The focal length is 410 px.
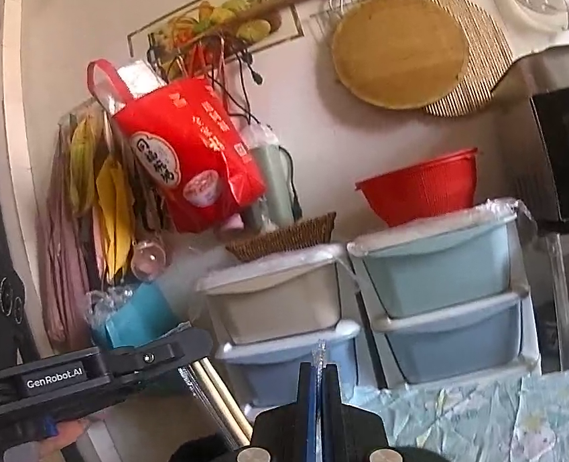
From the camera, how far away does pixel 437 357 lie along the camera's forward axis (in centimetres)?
76.5

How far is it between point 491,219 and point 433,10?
683 mm

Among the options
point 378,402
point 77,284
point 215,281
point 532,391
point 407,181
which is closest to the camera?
point 532,391

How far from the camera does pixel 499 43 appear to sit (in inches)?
37.67

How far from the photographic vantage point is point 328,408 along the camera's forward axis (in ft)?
0.31

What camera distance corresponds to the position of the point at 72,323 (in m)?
1.25

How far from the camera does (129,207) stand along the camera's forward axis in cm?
124.2

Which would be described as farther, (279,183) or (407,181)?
(279,183)

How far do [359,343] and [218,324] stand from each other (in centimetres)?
33.5

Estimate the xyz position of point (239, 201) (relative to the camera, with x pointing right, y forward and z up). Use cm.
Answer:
(-11.2, 102.3, 7.5)

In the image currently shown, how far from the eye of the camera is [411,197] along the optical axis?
78.3 centimetres

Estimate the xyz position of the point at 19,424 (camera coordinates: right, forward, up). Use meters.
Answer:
(-0.127, 0.147, -0.085)

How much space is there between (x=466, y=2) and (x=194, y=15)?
2.775ft

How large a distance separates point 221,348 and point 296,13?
97.0cm

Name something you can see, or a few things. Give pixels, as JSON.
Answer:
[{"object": "thin transparent sleeve", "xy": [319, 358]}]

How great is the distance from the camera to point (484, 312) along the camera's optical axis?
2.335 ft

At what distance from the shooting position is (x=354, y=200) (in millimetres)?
1116

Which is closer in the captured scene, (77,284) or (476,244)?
(476,244)
